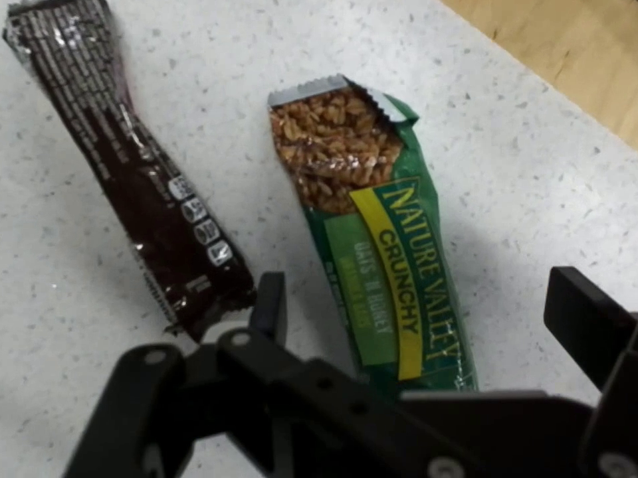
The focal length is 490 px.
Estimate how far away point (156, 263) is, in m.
0.162
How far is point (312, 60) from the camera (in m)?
0.175
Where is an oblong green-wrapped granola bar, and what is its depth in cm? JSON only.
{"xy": [345, 143], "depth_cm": 16.2}
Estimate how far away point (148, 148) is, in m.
0.156
